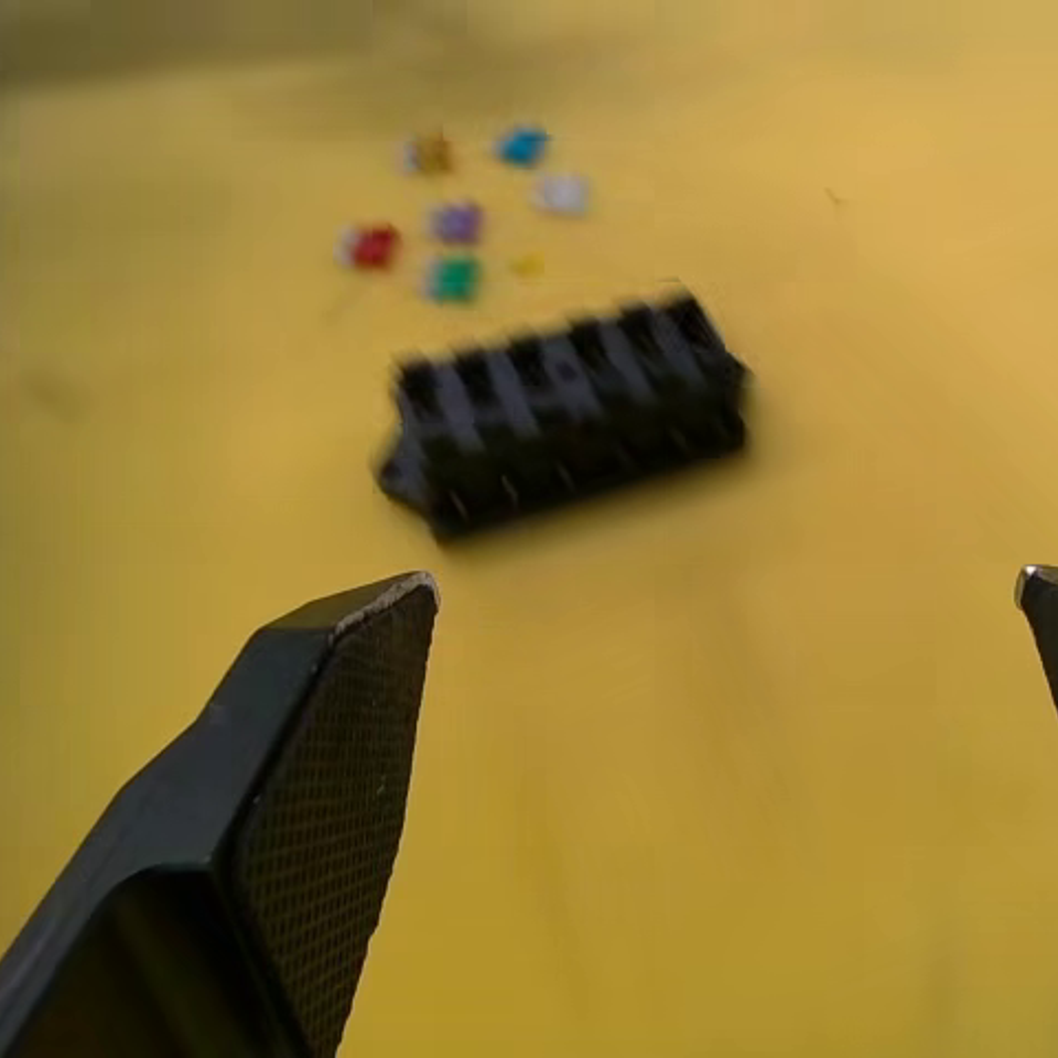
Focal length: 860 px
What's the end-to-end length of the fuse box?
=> approx. 10.1cm
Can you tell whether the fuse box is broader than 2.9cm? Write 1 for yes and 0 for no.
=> 1
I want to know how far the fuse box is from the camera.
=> approx. 21.6cm
